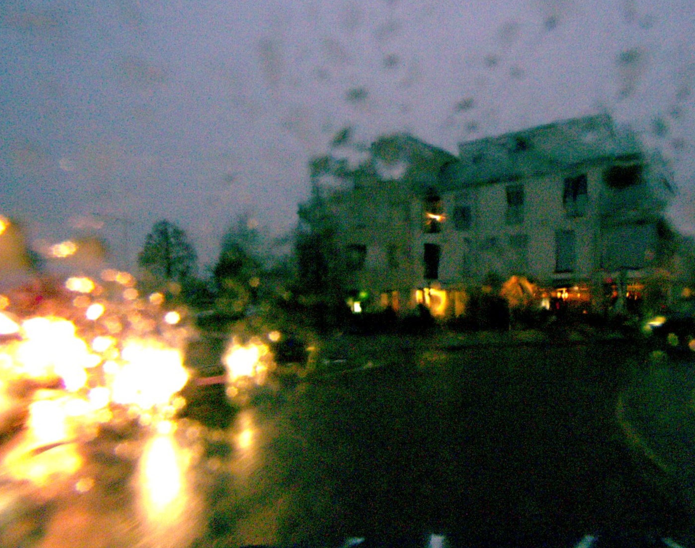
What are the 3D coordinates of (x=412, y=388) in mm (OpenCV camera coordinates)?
(1330, 2261, 8663)

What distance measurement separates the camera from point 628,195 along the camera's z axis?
71.9ft

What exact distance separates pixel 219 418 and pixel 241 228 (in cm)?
2918

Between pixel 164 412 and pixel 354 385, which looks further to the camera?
pixel 354 385

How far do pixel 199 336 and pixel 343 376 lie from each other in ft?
13.6

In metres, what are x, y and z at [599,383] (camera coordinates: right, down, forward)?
(5.06, 2.17, 8.07)

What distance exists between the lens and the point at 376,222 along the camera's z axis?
34180 millimetres

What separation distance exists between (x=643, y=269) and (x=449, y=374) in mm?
17190

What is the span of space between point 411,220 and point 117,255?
20.9 meters

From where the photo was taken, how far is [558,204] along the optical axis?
976 inches

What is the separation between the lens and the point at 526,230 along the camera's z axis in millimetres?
26145

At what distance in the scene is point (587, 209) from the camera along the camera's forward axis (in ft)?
77.7

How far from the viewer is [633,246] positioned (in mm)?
21552

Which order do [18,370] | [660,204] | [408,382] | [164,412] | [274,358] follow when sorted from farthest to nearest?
[660,204]
[18,370]
[274,358]
[408,382]
[164,412]

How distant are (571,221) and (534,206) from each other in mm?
2489

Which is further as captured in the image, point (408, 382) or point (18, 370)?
point (18, 370)

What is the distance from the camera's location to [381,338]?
2255cm

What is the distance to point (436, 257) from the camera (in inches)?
1195

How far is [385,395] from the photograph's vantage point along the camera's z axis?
8.11 meters

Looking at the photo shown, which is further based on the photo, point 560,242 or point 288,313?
point 288,313

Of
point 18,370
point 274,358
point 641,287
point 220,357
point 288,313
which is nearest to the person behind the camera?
point 220,357

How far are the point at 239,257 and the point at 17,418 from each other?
87.7ft

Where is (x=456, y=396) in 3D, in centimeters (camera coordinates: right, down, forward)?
(197, 219, 770)
